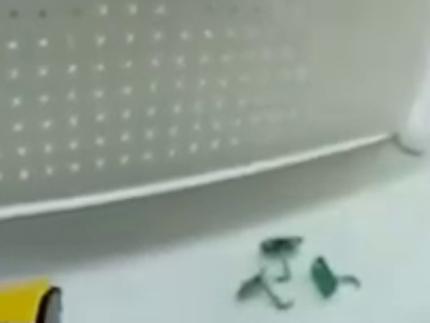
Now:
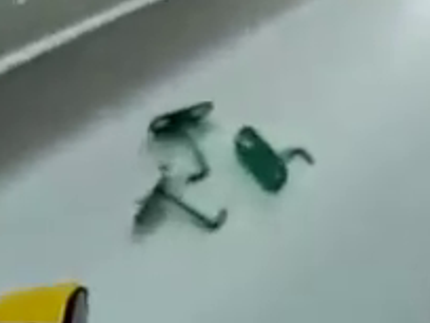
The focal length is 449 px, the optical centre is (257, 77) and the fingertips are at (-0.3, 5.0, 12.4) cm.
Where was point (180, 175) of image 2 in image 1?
[271, 276]
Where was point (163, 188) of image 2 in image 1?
[259, 279]
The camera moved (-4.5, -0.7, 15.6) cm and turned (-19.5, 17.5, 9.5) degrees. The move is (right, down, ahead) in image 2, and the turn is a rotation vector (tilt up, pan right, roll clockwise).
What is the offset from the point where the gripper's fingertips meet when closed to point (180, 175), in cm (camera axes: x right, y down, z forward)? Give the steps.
Match in image 1: (271, 276)
Lens distortion: too large to triangulate
Depth by eye: about 25.4 cm
Right of the camera: about -4.4 cm
Down from the camera: about 5.7 cm
Offset = (right, down, depth) - fingertips = (-4.4, 5.7, 25.4) - (-0.3, 5.0, 12.4) = (-4.1, 0.7, 13.0) cm
Is that point where the fingertips would close? no
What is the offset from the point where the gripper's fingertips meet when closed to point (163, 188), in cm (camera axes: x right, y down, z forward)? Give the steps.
Match in image 1: (259, 279)
Lens distortion: too large to triangulate
Depth by eye: about 24.1 cm
Right of the camera: about -5.2 cm
Down from the camera: about 6.2 cm
Offset = (right, down, depth) - fingertips = (-5.2, 6.2, 24.1) - (-0.3, 5.0, 12.4) = (-4.9, 1.2, 11.7) cm
Is that point where the fingertips would close? no
